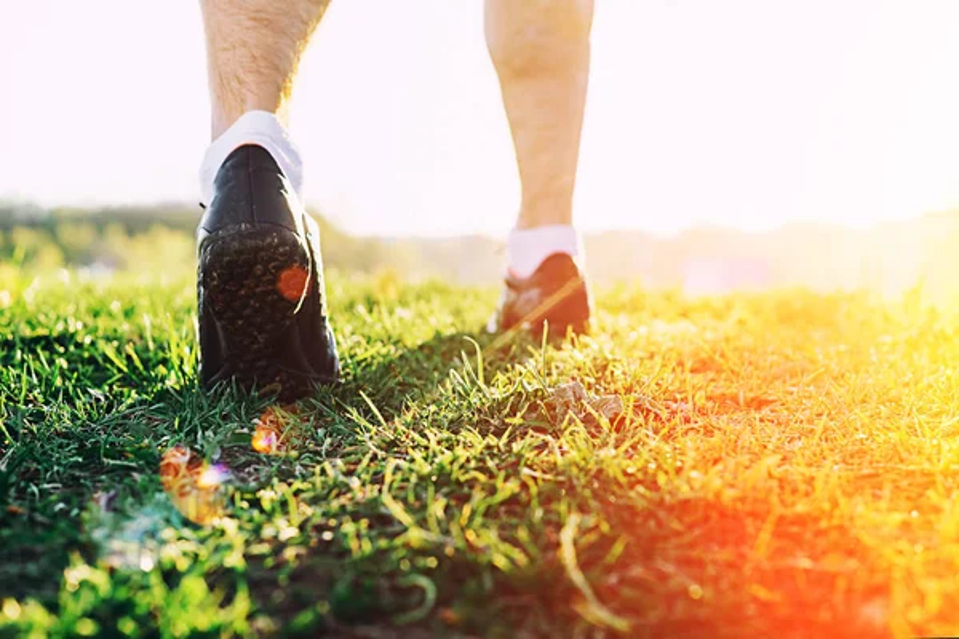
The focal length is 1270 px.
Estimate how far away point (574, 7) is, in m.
1.263
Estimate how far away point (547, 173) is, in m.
1.319
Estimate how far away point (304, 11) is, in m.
1.048
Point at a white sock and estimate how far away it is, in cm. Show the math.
Position in the image: (259, 136)
Edges: (203, 158), (294, 144)
Apparent size = sqrt((294 - 203)^2 + (158 - 144)^2) = 92 px
True size ≈ 7.3 cm
Distance = focal length * true size / apparent size = 1270 * 7.3 / 92 = 100.8 cm
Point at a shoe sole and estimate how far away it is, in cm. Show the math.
Position in the image: (256, 304)
Edges: (248, 226), (264, 392)
Apparent size = sqrt((264 - 248)^2 + (392 - 226)^2) = 167 px
True size ≈ 12.6 cm
Distance = focal length * true size / apparent size = 1270 * 12.6 / 167 = 95.8 cm
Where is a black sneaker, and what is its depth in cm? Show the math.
Position in the image: (261, 283)
Edges: (245, 146), (283, 398)
Apparent size = sqrt((283 - 245)^2 + (398 - 146)^2) = 255 px
True size ≈ 19.4 cm
Distance = focal length * true size / apparent size = 1270 * 19.4 / 255 = 96.6 cm
